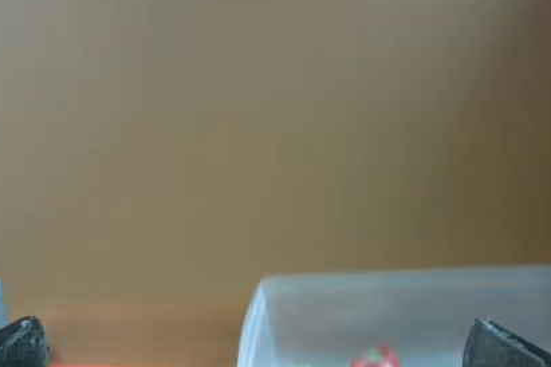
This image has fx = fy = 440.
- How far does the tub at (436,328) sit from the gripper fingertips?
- 40.9cm away.
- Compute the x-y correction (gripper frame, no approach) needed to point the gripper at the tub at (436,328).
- It's 18.2cm right and 25.0cm down.
